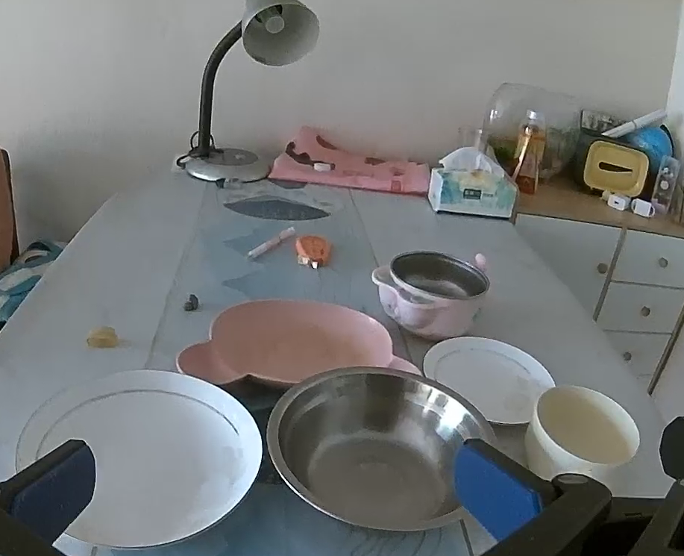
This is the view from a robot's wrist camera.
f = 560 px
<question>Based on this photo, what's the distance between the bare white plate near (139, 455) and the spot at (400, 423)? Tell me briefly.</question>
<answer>237 mm or so.</answer>
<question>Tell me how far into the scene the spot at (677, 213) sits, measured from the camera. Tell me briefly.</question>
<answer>1259 mm from the camera.</answer>
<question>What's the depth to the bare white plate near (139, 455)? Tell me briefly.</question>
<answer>The bare white plate near (139, 455) sits about 440 mm away.</answer>
